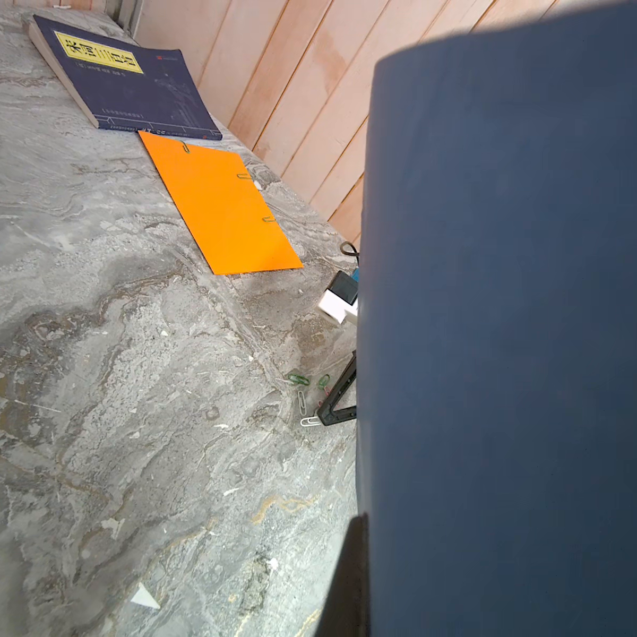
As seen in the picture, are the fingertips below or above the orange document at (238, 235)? Below
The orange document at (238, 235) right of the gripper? No
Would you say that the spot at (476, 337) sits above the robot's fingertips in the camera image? Yes
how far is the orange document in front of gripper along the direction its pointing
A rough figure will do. Roughly 403 mm
